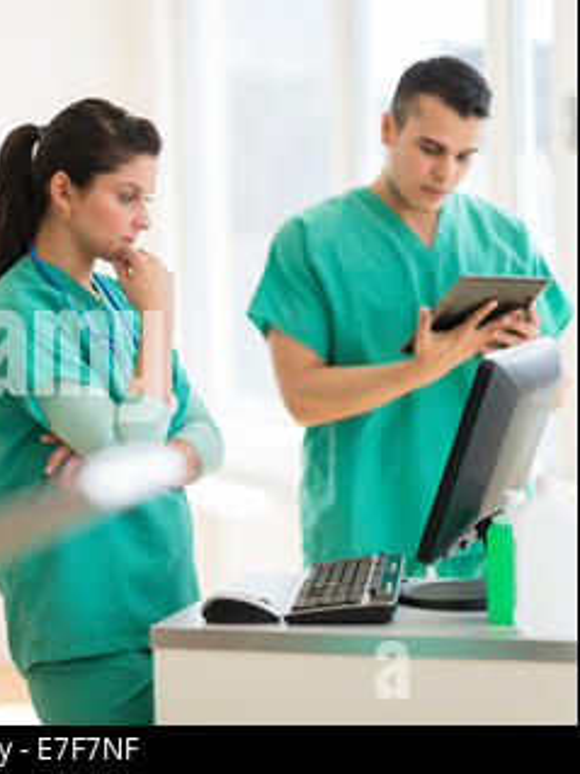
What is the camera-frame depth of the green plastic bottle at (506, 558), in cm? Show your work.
Edges: (508, 490), (497, 625)
True size across the line of sight ≈ 15.8 cm
Apparent size = sqrt((508 - 497)^2 + (625 - 490)^2) = 135 px
Focal length ≈ 3410 px
Depth = focal length * true size / apparent size = 3410 * 15.8 / 135 = 399.1 cm
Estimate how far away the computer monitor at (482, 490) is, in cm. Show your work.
Edges: (533, 340), (441, 610)
True size across the line of sight ≈ 34.0 cm
Apparent size = sqrt((533 - 441)^2 + (610 - 340)^2) = 285 px
Depth = focal length * true size / apparent size = 3410 * 34.0 / 285 = 406.8 cm
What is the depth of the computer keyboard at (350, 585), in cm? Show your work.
Edges: (296, 592), (400, 591)
True size across the line of sight ≈ 12.4 cm
Apparent size = sqrt((400 - 296)^2 + (592 - 591)^2) = 104 px
Depth = focal length * true size / apparent size = 3410 * 12.4 / 104 = 406.6 cm
